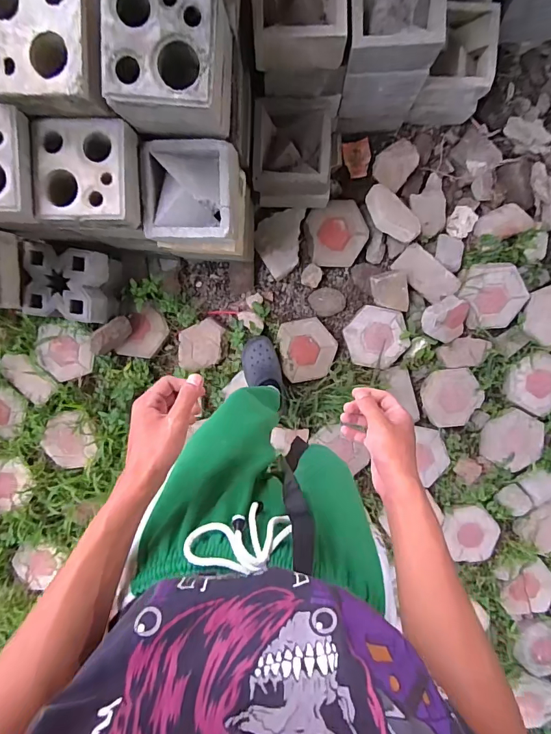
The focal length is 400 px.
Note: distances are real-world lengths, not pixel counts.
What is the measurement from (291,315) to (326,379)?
0.788ft

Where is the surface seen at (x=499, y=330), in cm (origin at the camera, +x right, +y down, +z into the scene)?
(73.6, -11.8, 132.3)

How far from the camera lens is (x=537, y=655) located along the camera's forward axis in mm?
1416

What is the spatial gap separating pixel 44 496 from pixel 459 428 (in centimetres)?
142.1

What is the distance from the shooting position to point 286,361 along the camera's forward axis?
132.0 centimetres

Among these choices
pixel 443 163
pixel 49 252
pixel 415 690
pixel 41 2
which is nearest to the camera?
pixel 415 690

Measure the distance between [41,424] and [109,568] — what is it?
3.766 ft

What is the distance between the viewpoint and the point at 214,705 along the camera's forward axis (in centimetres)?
25.9

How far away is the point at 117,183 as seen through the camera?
33.29 inches

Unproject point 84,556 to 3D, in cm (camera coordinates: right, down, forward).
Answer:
(-17.4, 17.4, 36.7)

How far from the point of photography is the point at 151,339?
4.426 feet

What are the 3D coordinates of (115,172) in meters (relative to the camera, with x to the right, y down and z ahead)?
(-0.326, -0.395, 0.842)

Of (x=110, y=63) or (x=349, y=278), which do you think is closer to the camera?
(x=110, y=63)

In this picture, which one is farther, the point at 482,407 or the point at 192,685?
the point at 482,407

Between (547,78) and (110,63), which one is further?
(547,78)

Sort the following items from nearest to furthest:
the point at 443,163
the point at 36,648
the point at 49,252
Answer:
the point at 36,648 → the point at 49,252 → the point at 443,163

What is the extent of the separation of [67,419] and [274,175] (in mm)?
1003

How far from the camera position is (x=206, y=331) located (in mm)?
1345

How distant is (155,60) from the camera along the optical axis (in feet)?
2.384

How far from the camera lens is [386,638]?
0.308 m

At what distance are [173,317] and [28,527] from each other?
856 mm

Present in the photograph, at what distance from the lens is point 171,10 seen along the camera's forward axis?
0.708 metres

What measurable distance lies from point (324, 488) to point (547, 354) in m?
1.117
